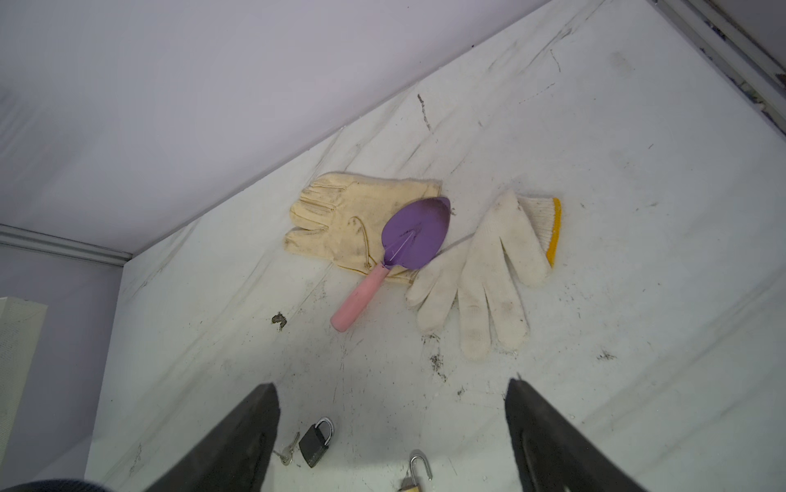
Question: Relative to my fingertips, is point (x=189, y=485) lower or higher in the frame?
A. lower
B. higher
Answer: A

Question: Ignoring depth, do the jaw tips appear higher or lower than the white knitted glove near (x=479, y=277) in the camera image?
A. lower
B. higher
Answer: A

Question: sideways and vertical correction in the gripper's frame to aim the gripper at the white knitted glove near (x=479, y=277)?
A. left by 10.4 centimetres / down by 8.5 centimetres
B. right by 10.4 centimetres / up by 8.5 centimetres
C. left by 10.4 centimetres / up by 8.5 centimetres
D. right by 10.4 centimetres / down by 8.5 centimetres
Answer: D

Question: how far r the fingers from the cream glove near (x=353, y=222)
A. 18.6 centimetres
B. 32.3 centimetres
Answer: B

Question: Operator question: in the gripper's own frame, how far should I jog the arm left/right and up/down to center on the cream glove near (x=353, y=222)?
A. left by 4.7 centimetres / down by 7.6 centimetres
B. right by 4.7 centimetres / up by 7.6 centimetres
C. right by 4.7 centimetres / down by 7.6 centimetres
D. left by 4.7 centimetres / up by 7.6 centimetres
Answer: A

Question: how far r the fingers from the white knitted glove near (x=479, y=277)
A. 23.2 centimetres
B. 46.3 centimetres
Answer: A

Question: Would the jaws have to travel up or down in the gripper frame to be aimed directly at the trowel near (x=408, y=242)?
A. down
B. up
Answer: A

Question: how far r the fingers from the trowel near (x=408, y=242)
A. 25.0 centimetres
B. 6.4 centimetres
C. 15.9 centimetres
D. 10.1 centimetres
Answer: A

